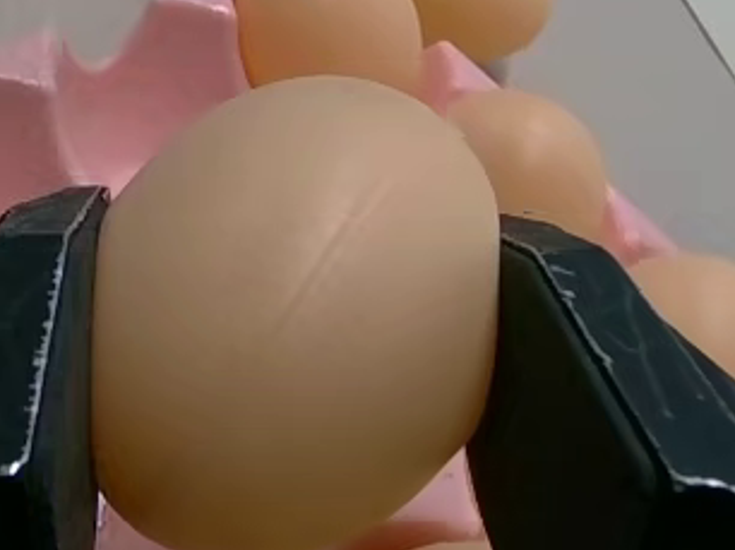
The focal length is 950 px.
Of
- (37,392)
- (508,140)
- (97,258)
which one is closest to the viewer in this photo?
(37,392)

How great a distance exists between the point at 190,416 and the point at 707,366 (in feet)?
0.125

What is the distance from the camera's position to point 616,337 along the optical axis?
75mm

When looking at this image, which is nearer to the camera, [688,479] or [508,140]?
[688,479]

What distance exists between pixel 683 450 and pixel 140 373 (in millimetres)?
39

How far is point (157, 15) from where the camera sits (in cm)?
16.5

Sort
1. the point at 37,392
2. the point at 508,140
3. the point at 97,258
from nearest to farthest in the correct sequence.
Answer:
1. the point at 37,392
2. the point at 97,258
3. the point at 508,140

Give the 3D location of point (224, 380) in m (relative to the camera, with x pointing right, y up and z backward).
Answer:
(-0.011, -0.008, -0.075)

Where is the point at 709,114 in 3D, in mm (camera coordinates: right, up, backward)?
(108, 52, -321)

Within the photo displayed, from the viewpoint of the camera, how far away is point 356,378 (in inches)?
3.03

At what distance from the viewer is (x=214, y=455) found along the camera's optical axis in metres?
0.075

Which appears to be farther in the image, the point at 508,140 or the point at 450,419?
the point at 508,140

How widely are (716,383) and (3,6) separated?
17.7 cm

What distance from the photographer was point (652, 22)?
1.122ft

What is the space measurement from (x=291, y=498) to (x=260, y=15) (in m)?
0.127

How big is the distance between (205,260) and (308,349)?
0.011 metres

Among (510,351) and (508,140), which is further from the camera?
(508,140)

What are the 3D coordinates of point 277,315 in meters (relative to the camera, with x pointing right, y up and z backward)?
(-0.007, -0.003, -0.075)

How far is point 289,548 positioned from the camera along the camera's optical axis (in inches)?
3.18

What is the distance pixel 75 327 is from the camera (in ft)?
0.242

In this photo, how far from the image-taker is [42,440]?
60mm

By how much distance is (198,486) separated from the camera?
0.076m
